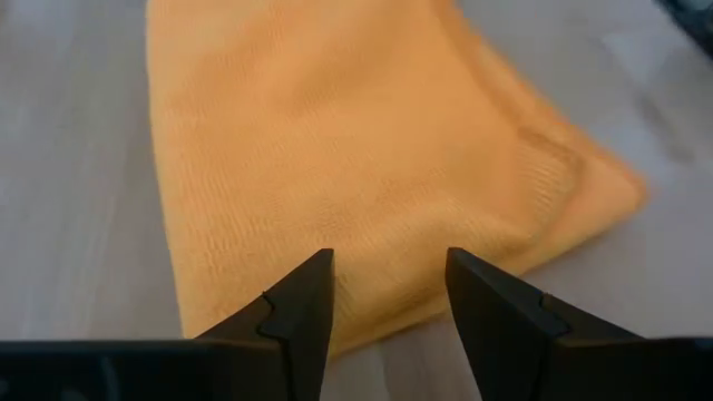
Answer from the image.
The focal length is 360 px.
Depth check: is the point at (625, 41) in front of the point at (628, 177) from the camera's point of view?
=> no
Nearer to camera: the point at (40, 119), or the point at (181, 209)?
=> the point at (181, 209)
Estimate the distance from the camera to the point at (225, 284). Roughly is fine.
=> 116 millimeters
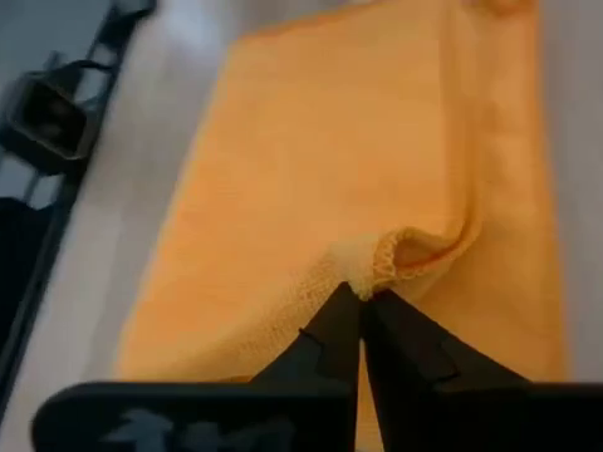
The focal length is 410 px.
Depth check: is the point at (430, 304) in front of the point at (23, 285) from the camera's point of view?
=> yes
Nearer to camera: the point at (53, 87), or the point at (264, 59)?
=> the point at (264, 59)
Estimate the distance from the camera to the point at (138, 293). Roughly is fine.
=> 201 millimeters
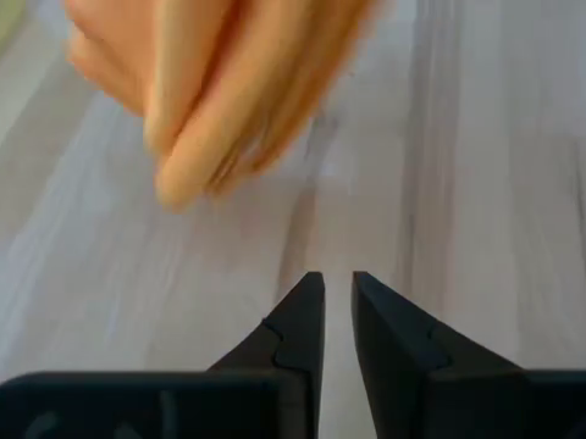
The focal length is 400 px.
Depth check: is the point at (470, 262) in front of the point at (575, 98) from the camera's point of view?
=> yes
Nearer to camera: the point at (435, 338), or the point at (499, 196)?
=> the point at (435, 338)
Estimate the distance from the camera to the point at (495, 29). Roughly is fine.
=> 215 millimeters
